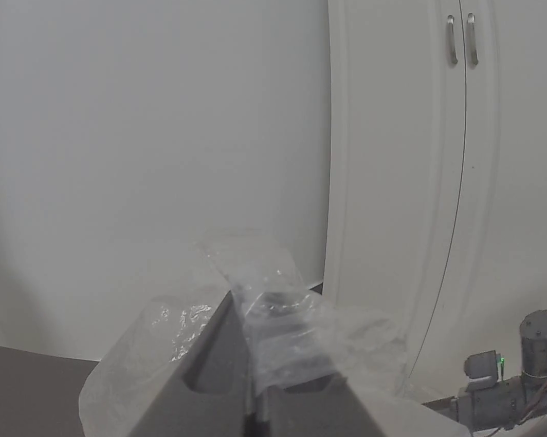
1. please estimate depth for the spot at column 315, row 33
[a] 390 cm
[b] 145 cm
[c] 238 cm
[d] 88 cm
d
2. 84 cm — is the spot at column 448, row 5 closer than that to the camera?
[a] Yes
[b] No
a
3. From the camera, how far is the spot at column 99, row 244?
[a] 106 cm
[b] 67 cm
b
